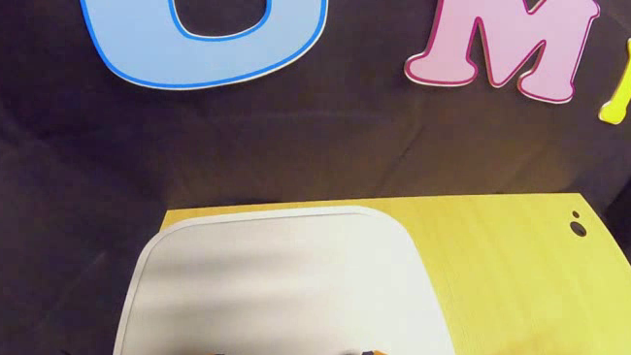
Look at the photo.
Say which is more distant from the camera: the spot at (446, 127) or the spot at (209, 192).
spot at (209, 192)
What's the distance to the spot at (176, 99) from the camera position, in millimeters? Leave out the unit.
394
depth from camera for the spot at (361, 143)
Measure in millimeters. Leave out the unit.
507
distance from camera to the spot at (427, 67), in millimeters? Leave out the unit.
394
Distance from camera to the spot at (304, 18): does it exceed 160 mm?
Yes.
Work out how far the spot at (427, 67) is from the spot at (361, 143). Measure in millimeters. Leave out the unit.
180
